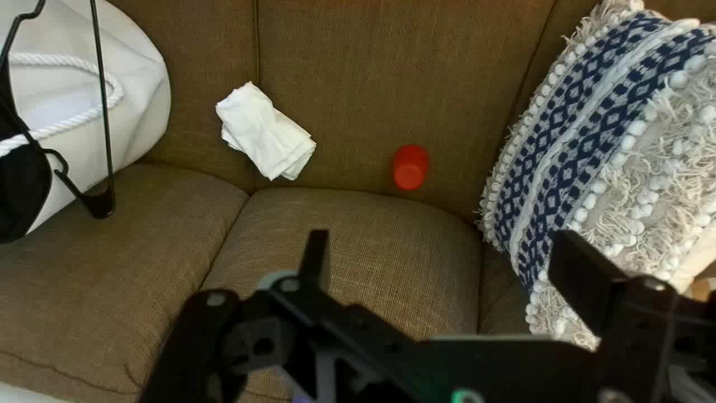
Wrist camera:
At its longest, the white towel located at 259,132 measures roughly 21 cm.
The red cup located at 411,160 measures 6 cm across.
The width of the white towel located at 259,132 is 11 cm.
